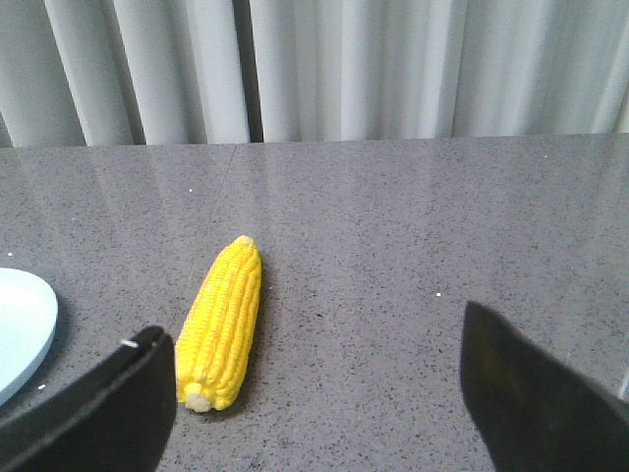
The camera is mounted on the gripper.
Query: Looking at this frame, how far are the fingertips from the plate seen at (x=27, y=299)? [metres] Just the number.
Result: 0.395
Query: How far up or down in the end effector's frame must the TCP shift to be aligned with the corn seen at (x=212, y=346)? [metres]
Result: 0.118 down
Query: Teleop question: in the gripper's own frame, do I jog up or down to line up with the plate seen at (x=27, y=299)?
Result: down
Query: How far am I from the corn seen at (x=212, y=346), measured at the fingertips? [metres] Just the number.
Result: 0.222
